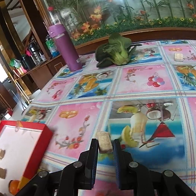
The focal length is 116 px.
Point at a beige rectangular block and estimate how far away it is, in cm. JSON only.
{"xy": [104, 142], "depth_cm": 11.9}
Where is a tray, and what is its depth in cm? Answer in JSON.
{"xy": [12, 125], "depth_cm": 26.9}
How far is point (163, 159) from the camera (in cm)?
12.4
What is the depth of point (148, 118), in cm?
17.7
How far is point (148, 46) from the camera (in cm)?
38.5
